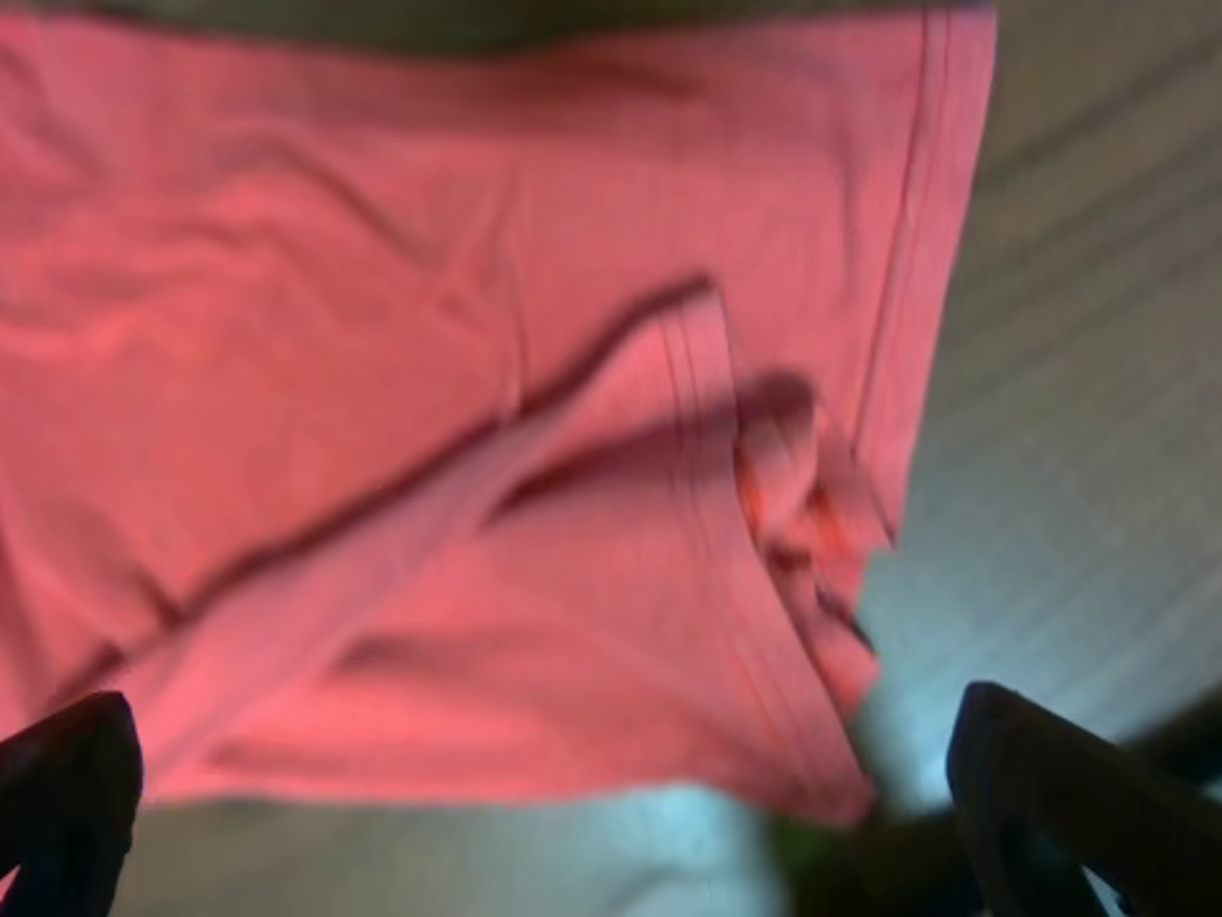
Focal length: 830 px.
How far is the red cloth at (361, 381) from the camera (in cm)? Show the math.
Real size ≈ 26.5 cm
Edge pixels: (361, 57), (361, 798)
Size in pixels = 798 − 57 = 741 px
Depth = focal length × real size / size in pixels = 830 × 26.5 / 741 = 29.7 cm
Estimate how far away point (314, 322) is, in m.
0.287
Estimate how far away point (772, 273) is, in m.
0.255
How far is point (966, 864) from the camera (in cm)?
26.9
